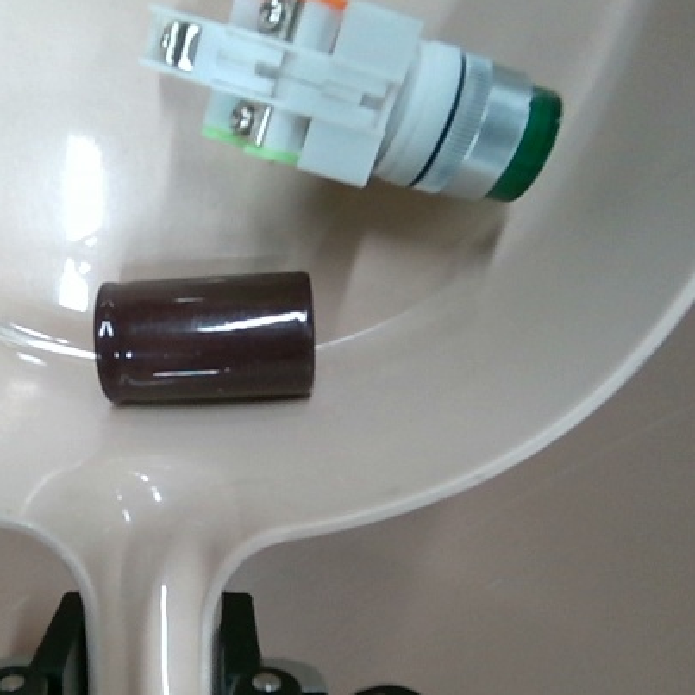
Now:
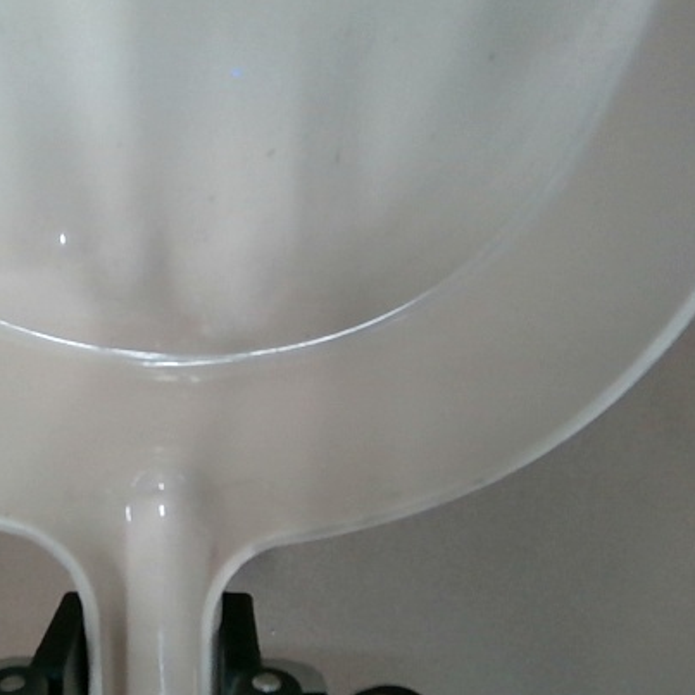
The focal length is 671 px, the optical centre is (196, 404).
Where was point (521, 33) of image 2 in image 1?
out of view
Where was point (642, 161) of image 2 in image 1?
out of view
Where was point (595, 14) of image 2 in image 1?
out of view
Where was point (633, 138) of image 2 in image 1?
out of view
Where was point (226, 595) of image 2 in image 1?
on the gripper
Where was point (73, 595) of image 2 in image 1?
on the gripper
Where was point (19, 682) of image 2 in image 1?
on the gripper
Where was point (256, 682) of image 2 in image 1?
on the gripper
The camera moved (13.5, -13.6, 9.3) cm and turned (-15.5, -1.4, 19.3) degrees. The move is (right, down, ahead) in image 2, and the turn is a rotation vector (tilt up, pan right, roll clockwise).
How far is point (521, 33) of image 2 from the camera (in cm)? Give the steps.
Match in image 1: out of view, so can't triangulate
Estimated depth ≈ 13.5 cm
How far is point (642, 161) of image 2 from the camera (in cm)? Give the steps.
Match in image 1: out of view, so can't triangulate
Estimated depth ≈ 12.8 cm
